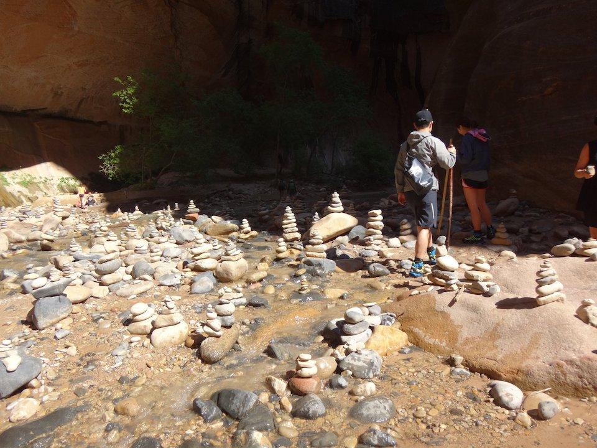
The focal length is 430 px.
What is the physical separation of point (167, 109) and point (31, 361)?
11.3 meters

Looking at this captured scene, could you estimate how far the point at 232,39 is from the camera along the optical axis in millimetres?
17109

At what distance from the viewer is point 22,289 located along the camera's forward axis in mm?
5324

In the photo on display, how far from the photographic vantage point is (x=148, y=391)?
3.23 metres

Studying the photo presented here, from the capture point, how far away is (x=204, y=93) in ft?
46.6

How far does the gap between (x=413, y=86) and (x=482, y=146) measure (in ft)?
50.2

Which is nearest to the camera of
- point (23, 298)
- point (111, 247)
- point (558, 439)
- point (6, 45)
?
point (558, 439)

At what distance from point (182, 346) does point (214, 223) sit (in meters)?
4.90

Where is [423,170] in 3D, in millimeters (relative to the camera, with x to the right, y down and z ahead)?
(1368, -590, 4684)

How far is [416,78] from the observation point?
19.4 meters

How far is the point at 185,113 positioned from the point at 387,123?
1075cm

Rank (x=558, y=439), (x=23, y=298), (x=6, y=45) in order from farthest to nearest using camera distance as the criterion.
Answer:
(x=6, y=45) → (x=23, y=298) → (x=558, y=439)

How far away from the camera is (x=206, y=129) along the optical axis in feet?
42.8

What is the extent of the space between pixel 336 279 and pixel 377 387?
2398 millimetres

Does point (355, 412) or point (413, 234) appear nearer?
point (355, 412)

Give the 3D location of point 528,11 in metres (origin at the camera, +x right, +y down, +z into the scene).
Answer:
(4.06, -3.74, 7.52)

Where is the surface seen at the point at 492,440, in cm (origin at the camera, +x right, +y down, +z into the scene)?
(110, 123, 242)

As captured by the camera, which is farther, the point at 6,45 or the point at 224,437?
the point at 6,45

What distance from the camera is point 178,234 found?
7.66m

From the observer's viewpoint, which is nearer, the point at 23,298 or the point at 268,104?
the point at 23,298

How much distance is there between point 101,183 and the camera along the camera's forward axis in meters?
15.0

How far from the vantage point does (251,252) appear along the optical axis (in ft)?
23.3

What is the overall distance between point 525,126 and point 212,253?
569cm
